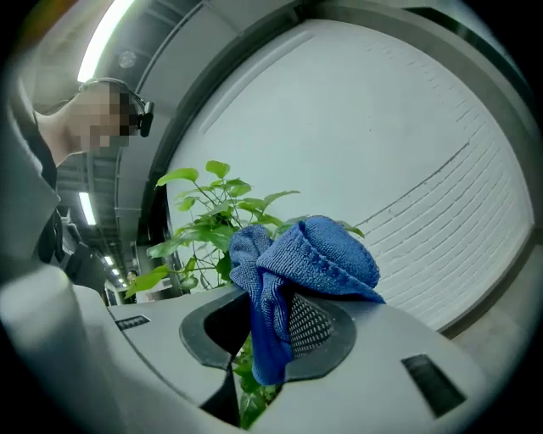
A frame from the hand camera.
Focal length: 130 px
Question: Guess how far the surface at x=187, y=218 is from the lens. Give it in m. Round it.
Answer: About 1.53 m

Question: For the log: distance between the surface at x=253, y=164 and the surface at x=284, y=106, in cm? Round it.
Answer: About 51 cm

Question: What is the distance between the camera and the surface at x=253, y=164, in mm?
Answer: About 922 mm

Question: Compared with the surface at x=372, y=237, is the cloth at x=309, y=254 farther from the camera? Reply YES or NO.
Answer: NO

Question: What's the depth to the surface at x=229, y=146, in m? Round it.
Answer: About 1.08 m

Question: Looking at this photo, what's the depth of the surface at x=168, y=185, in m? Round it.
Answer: About 2.03 m

